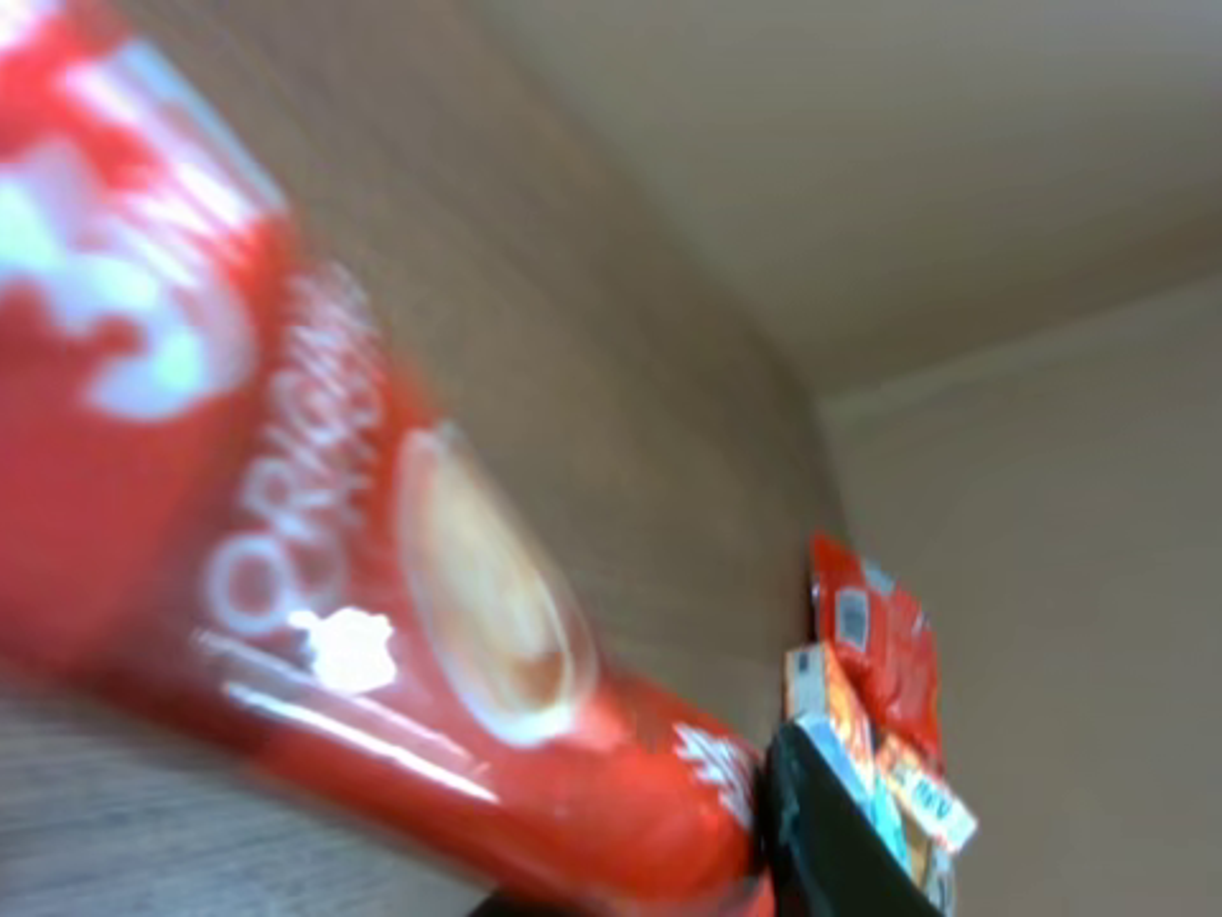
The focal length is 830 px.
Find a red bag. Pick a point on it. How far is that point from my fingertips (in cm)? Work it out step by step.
Where the fingertips would meet: at (708, 760), depth ≈ 9.5 cm
Red bag: at (874, 625), depth ≈ 53.1 cm
Ahead = object depth − fingertip depth = 53.1 − 9.5 = 43.6 cm
Right of the fingertips ≈ 10.6 cm
Down from the fingertips ≈ 7.3 cm
Distance = √(ahead² + right² + down²) = √(43.6² + 10.6² + 7.3²) = 45.5 cm
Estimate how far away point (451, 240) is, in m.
0.267
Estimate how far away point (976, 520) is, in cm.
70.9
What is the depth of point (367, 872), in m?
0.162
